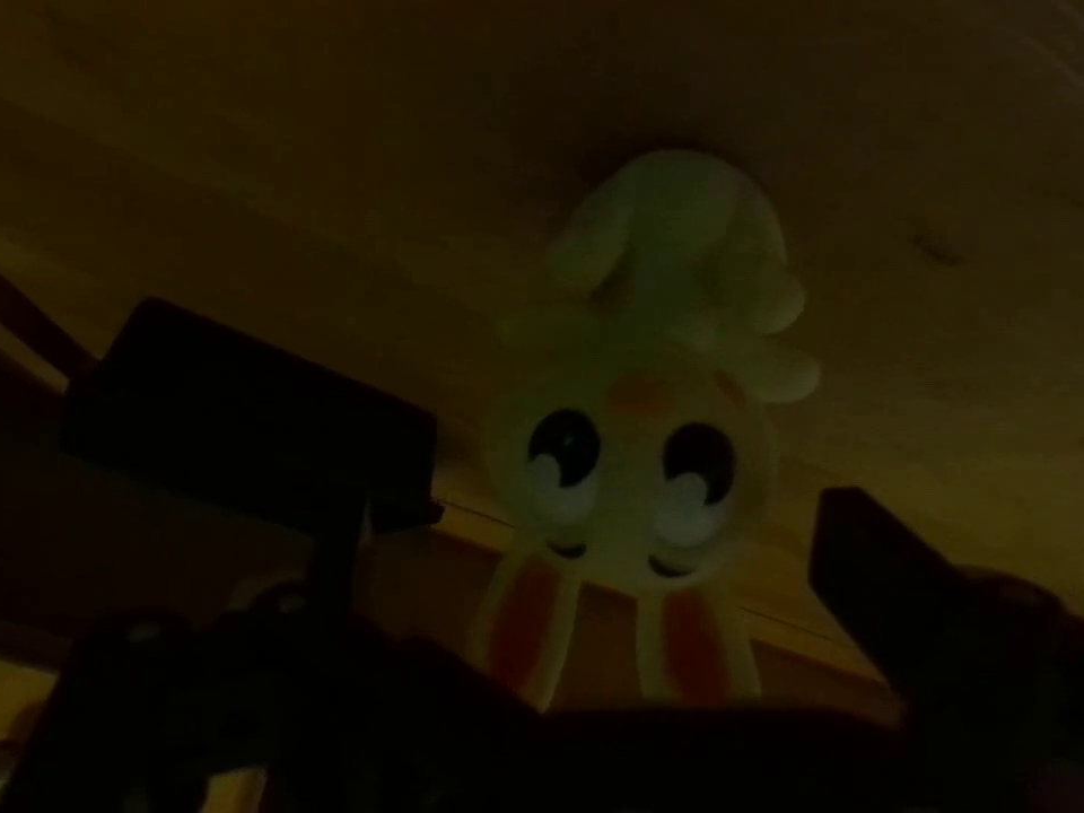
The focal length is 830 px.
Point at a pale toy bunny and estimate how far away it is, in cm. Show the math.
Position in the image: (630, 438)
Opposite edges: (500, 407), (775, 459)
Size in pixels = sqrt((775 - 500)**2 + (459 - 407)**2) = 280 px
Actual size ~ 5.4 cm
Distance = focal length * actual size / size in pixels = 830 * 5.4 / 280 = 16.0 cm
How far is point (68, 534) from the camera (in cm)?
45.2
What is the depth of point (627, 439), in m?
0.152
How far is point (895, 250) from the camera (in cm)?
20.8
